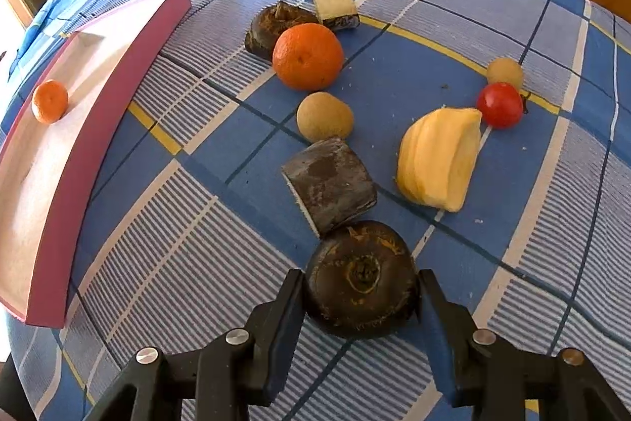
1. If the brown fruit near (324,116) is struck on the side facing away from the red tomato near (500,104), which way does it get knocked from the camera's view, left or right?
right
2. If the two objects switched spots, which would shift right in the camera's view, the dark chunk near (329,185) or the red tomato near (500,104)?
the dark chunk
